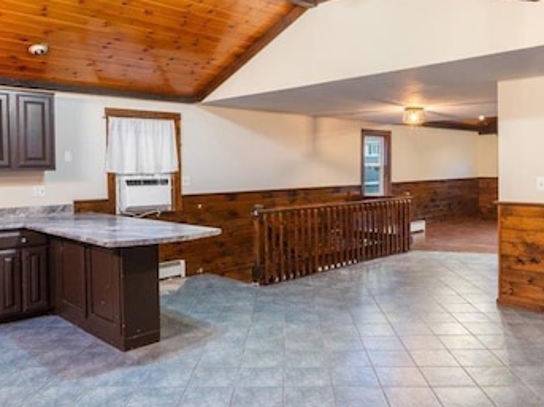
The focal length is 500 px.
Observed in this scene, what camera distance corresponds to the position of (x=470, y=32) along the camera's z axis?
3.77m

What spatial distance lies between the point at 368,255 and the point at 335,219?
88 centimetres

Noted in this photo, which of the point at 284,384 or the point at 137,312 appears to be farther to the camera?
the point at 137,312

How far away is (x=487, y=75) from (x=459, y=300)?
2.19m

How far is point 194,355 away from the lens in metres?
3.69

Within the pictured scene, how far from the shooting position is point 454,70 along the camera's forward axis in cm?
431

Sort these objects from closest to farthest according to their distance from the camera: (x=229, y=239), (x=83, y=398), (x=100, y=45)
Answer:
(x=83, y=398) → (x=100, y=45) → (x=229, y=239)

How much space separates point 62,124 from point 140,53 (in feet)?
3.90

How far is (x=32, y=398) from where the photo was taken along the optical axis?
310cm

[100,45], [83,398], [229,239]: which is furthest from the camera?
[229,239]

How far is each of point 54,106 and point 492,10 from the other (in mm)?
4253

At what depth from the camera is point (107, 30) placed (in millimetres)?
4648

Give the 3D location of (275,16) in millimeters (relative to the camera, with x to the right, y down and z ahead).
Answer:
(37, -1986, 5201)

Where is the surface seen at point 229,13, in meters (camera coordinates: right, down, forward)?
(-0.42, -1.89, 4.88)

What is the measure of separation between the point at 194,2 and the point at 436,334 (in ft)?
11.8

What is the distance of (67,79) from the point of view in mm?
5348

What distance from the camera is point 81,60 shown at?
16.6ft

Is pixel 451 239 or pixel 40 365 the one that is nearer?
pixel 40 365

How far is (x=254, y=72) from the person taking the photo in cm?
578

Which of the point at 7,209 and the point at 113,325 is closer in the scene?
the point at 113,325

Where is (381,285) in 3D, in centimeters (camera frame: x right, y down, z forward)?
(122, 91, 557)

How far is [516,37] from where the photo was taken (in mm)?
3508

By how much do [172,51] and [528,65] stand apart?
346cm
